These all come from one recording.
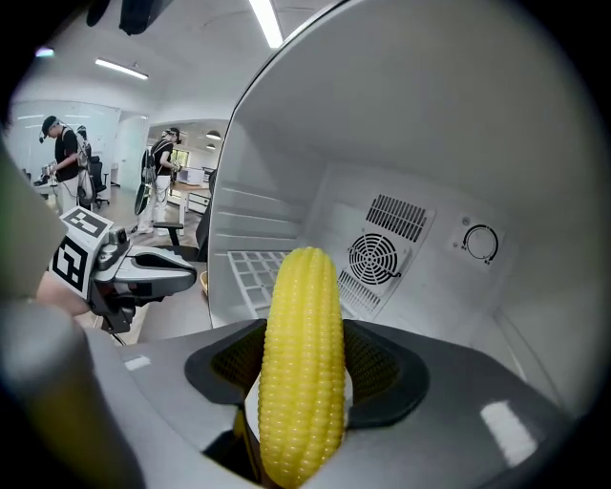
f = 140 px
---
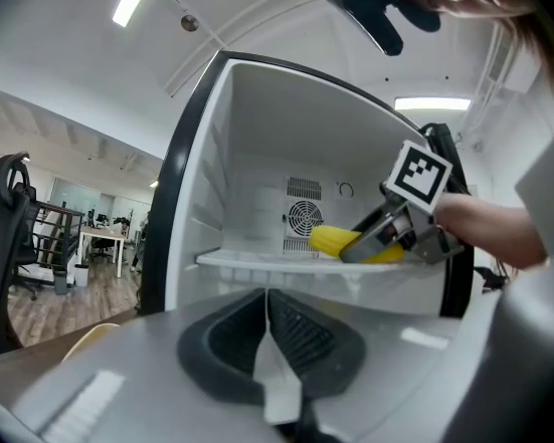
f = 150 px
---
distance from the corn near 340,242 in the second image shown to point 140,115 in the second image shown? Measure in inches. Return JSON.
{"result_in": 125.0}
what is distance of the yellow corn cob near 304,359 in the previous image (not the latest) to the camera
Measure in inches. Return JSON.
{"result_in": 2.5}
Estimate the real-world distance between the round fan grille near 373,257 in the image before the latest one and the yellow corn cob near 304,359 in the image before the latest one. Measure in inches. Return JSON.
{"result_in": 7.3}
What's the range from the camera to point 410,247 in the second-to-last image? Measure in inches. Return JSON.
{"result_in": 6.9}
